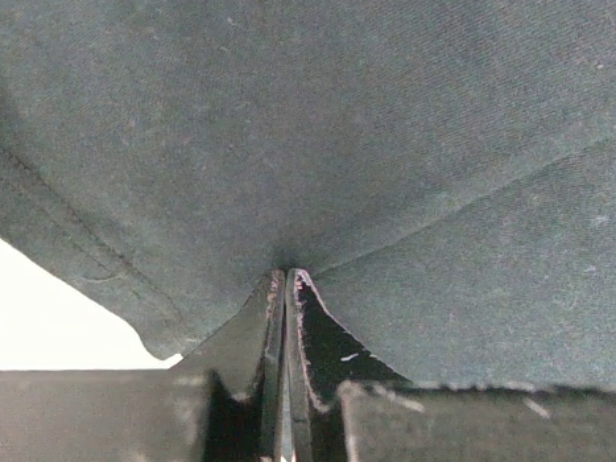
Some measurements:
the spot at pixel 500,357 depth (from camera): 0.146 m
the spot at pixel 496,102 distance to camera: 0.105 m
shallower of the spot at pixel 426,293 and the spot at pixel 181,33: the spot at pixel 181,33
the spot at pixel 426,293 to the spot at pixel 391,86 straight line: 0.059 m
